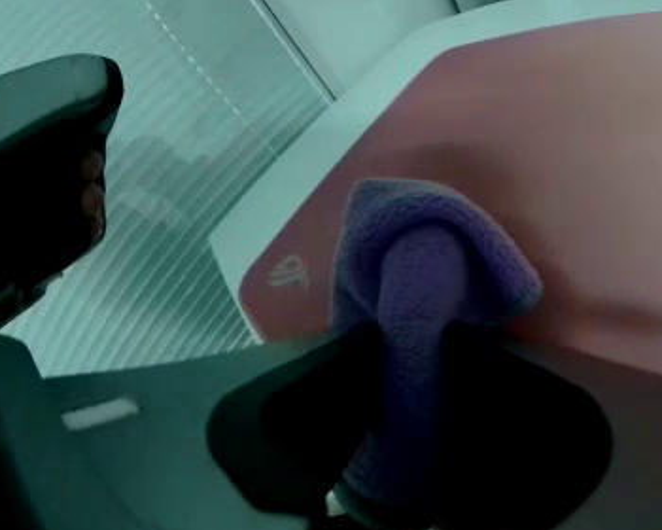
The real-world distance between the spot at pixel (212, 322) and the spot at pixel (538, 33) is approximately 27 in.
Of the pair the purple cloth located at (430, 265) and the spot at pixel (538, 33), the one farther out is the spot at pixel (538, 33).
From where the picture was taken, the spot at pixel (383, 447) is about 4 in away.
For the spot at pixel (330, 78) versus the spot at pixel (417, 214), closer to the camera is the spot at pixel (417, 214).
The real-world distance between the spot at pixel (383, 447) and the purple cloth located at (430, 265) is approximately 3 in.
The 3D distance between the spot at pixel (471, 50) and the spot at pixel (330, 78) comes to 12 in.
In this photo, of the spot at pixel (430, 377) and the spot at pixel (212, 322), the one closer to the camera is the spot at pixel (430, 377).
